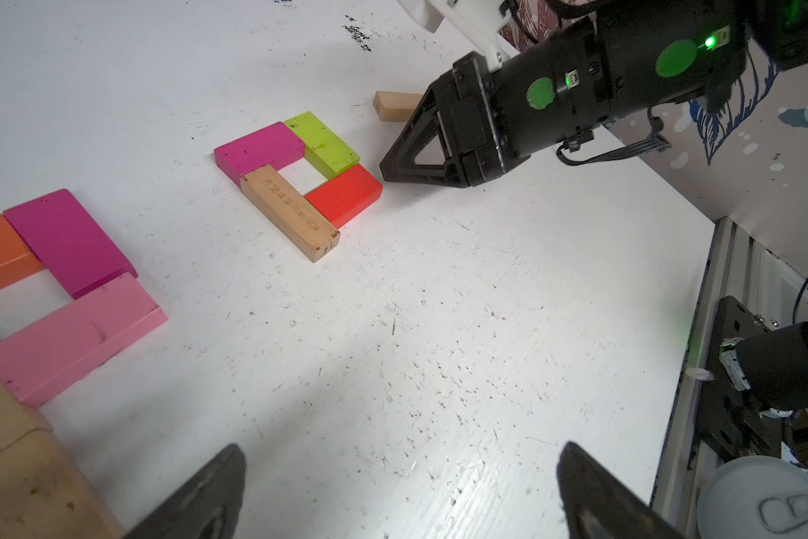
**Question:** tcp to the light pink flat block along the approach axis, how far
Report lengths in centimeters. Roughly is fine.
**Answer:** 6 centimeters

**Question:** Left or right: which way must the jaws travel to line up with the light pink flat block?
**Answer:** Left

